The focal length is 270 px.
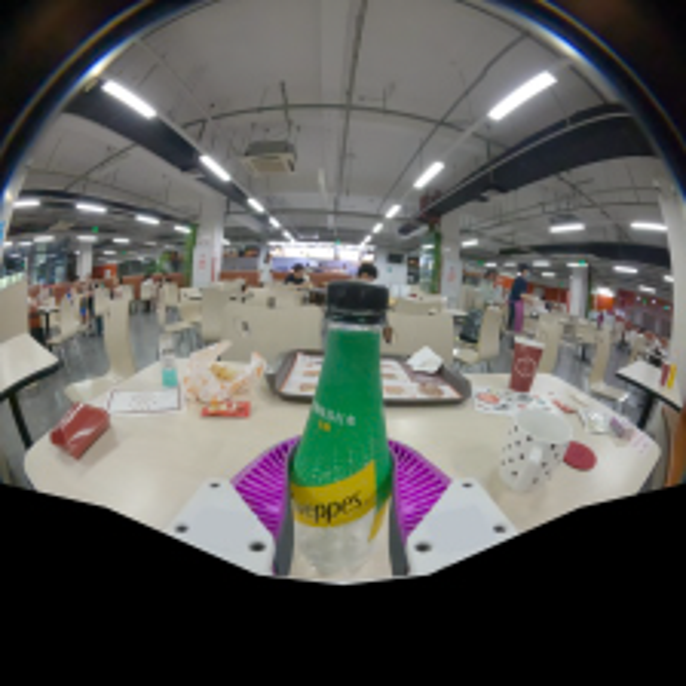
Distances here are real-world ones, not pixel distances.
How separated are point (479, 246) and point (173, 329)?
822.6cm

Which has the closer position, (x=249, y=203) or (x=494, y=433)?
(x=494, y=433)

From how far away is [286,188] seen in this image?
574.3 cm

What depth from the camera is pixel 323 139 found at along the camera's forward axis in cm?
372.2

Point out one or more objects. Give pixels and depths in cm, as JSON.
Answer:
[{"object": "green bottle", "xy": [344, 430], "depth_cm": 9.4}, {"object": "white spotted cup", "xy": [525, 451], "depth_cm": 22.6}, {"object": "pale tabletop", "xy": [185, 460], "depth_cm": 26.0}, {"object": "tray", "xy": [399, 384], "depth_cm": 55.8}]

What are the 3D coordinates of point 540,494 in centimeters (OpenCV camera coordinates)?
(24.2, 18.9, 21.5)

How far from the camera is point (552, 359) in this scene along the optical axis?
4.593 feet

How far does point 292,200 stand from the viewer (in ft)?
21.200

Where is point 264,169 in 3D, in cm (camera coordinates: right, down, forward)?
(-138.4, -298.2, 379.4)

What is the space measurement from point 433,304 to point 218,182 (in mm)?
4883

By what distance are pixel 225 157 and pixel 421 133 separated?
12.178 feet

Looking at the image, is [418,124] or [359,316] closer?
[359,316]

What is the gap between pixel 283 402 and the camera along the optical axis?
18.00 inches

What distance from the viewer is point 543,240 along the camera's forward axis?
5.654 m

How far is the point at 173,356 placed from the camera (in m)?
0.454

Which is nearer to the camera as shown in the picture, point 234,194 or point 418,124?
point 418,124

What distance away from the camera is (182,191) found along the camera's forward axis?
4.979 metres

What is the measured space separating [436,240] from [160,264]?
7672 millimetres
